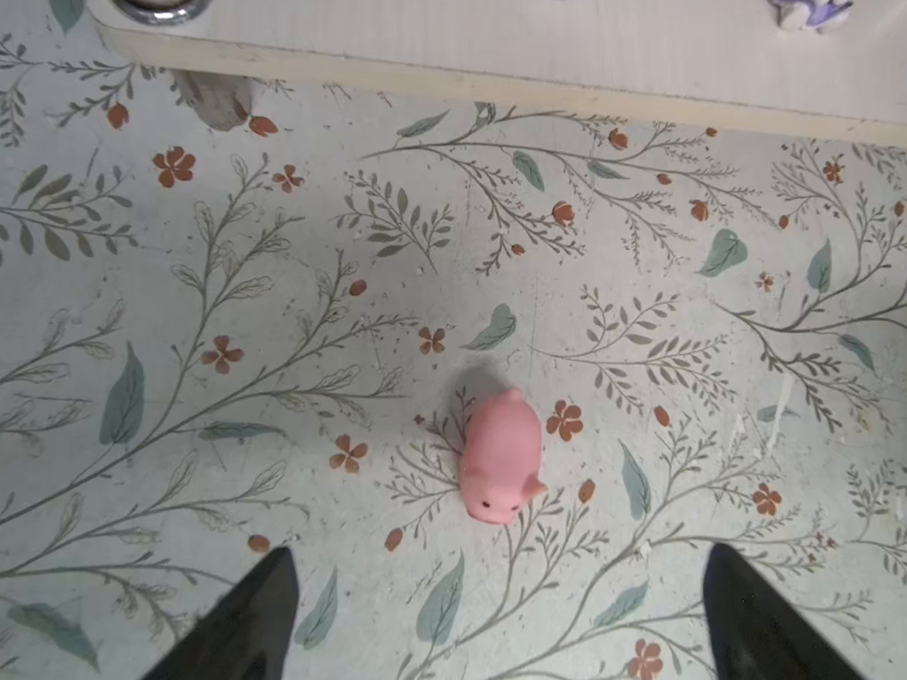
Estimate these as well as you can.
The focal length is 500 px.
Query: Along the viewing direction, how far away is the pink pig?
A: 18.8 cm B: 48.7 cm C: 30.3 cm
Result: A
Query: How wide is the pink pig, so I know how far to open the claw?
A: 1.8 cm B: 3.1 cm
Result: B
